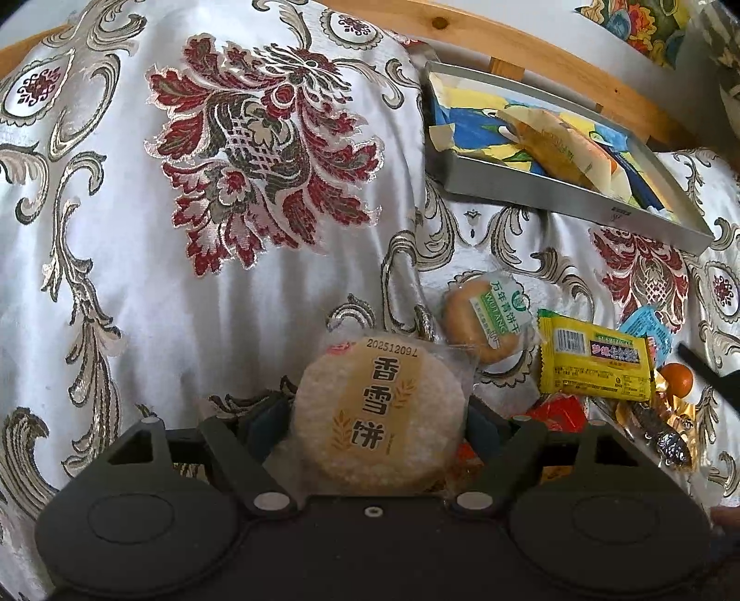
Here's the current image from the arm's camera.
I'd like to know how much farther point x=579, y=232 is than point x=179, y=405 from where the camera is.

116 mm

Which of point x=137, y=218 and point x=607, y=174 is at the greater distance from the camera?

point x=607, y=174

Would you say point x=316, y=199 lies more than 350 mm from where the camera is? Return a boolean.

false

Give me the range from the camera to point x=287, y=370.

155 mm

